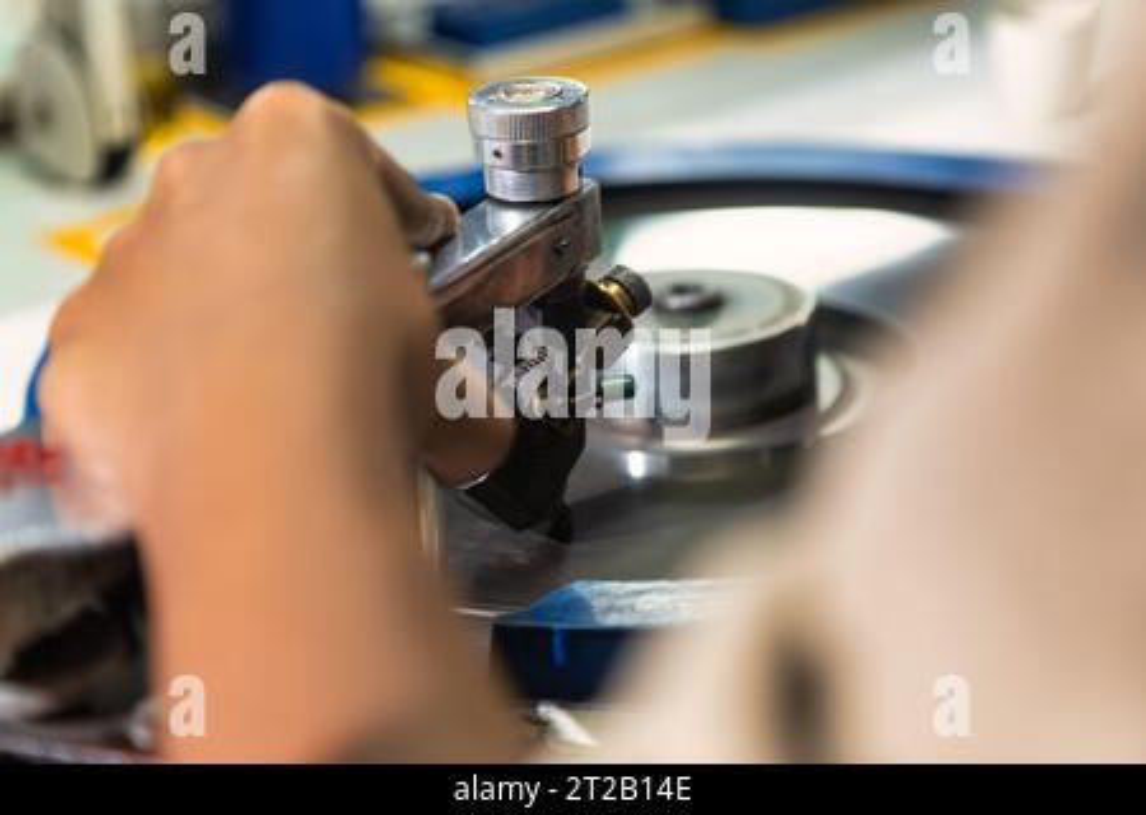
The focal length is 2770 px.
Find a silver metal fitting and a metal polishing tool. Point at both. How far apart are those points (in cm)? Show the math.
Silver metal fitting: pixel (530, 136), depth ≈ 68.1 cm
Metal polishing tool: pixel (533, 276), depth ≈ 68.7 cm
Offset across the image ≈ 3.4 cm
Depth offset = 68.7 − 68.1 = 0.6 cm
Total distance = √(offset across the image² + depth offset²) = √(3.4² + 0.6²) = 3.5 cm
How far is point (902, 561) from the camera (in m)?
0.456
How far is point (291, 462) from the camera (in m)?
0.576
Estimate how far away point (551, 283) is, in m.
0.695
